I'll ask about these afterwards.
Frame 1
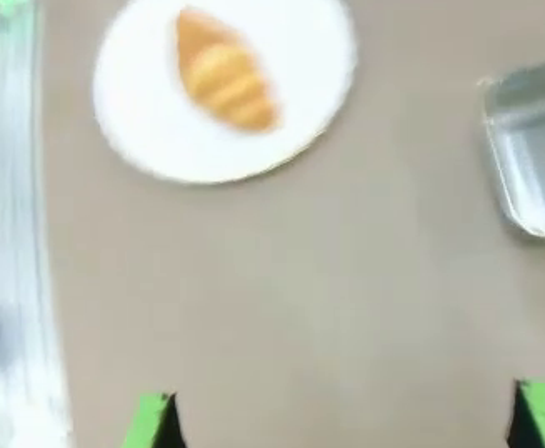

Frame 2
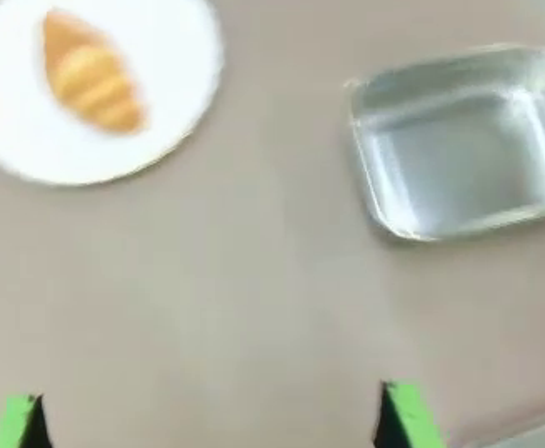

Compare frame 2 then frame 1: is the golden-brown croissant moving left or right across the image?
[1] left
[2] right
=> 2
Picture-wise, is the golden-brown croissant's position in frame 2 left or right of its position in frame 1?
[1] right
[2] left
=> 2
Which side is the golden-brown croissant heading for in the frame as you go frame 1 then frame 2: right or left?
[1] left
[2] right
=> 1
